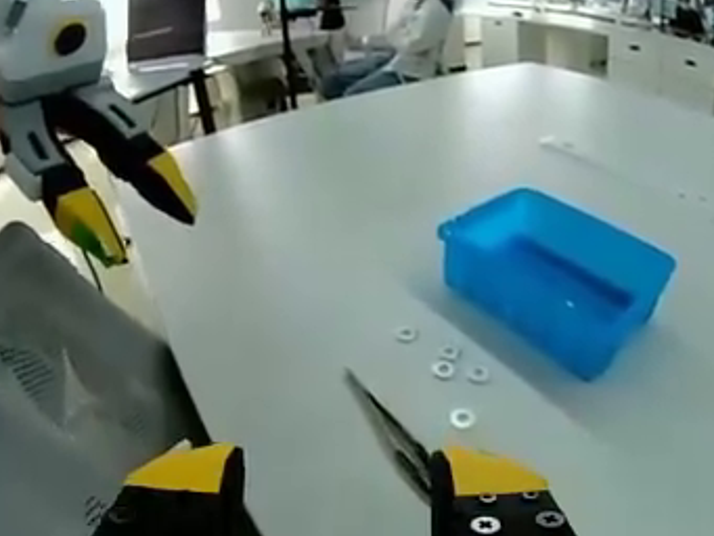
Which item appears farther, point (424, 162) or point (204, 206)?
point (424, 162)

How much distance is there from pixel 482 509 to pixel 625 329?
0.21 meters

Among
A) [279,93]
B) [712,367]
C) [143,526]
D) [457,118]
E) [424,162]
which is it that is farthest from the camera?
[279,93]

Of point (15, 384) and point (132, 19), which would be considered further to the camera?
point (132, 19)

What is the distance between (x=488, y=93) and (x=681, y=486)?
33.86 inches

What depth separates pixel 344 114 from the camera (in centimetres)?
80.5

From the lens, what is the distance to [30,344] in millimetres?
211

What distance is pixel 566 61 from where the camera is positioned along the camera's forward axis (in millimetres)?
2786

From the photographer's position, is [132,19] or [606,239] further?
[132,19]

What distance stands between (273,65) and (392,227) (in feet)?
7.80

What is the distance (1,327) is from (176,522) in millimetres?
211

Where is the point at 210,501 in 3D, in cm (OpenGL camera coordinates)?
(-3.0, -4.9, -7.9)

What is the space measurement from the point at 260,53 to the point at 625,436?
224.2cm

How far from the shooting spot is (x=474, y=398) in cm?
27.1

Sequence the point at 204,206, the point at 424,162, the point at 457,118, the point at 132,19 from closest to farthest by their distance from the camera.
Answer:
the point at 204,206
the point at 424,162
the point at 457,118
the point at 132,19

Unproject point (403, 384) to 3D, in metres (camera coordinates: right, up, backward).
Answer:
(0.031, -0.077, -0.288)

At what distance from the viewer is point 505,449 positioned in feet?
0.78

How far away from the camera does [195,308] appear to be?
0.37m

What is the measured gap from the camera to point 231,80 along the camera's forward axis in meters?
2.59

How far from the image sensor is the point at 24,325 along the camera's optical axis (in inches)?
8.33

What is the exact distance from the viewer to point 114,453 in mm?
225

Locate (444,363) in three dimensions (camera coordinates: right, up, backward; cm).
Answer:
(6.1, -6.6, -29.7)

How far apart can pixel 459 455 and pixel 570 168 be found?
54.8 cm
